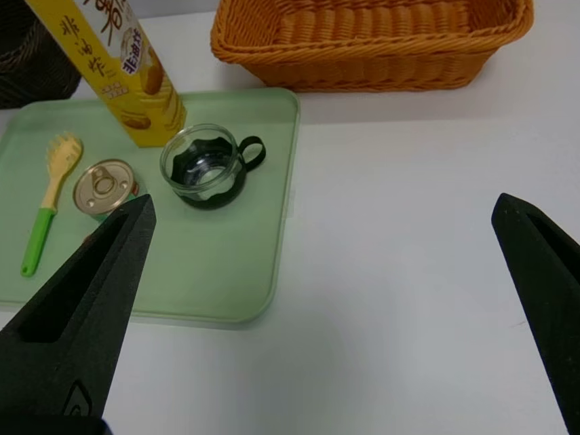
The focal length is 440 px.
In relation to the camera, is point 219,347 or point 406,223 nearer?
point 219,347

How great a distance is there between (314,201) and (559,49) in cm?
30.4

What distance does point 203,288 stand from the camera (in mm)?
398

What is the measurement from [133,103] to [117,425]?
0.293 m

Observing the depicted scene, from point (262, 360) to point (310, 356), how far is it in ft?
0.129

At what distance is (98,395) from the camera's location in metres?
0.081

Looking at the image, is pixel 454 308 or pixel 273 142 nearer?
pixel 454 308

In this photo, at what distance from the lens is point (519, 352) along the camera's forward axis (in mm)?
324

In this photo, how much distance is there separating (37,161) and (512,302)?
20.74 inches

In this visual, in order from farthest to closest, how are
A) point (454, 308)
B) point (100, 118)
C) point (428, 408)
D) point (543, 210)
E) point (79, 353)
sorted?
point (100, 118), point (543, 210), point (454, 308), point (428, 408), point (79, 353)

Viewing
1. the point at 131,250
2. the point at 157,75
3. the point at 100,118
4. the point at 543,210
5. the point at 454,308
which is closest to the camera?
the point at 131,250

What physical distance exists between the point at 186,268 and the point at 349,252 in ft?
0.499

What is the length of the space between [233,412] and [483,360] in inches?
7.68

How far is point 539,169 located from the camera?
39.6 centimetres

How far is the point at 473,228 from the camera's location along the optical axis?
1.246ft

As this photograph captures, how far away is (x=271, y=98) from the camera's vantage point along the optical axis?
0.496 meters

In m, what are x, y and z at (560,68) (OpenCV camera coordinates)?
(0.273, -0.150, 0.447)

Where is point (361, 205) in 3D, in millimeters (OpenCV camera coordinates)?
(66, -11, 411)

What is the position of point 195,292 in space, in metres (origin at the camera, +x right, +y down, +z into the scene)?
(-0.086, 0.068, 0.398)

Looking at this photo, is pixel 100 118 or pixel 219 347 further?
pixel 100 118

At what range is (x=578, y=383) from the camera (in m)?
0.080

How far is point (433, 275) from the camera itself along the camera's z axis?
1.200 feet

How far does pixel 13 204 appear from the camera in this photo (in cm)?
49.4
